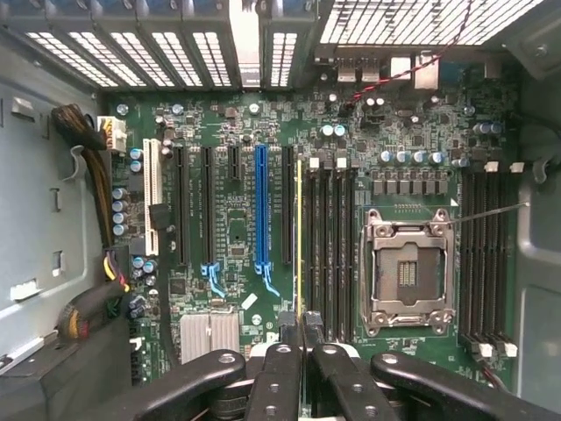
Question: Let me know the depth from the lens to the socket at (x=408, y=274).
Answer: About 27.7cm

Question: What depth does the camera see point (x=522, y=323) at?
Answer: About 27.7cm

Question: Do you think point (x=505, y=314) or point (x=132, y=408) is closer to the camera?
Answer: Point (x=132, y=408)

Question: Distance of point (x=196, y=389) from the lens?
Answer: About 8.6cm

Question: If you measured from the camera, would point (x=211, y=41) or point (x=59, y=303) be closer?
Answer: Point (x=211, y=41)

